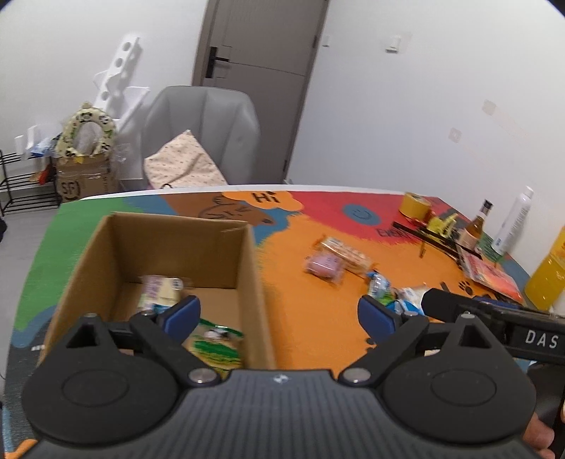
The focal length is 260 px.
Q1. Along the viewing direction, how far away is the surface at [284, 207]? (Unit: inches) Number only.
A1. 20.9

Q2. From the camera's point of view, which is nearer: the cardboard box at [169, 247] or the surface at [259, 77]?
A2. cardboard box at [169, 247]

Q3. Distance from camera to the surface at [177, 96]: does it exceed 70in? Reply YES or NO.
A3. NO

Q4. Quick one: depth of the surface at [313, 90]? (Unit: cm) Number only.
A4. 176.7

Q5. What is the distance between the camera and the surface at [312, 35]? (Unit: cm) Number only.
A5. 156.6

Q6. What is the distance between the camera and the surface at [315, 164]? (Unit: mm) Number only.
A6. 1820

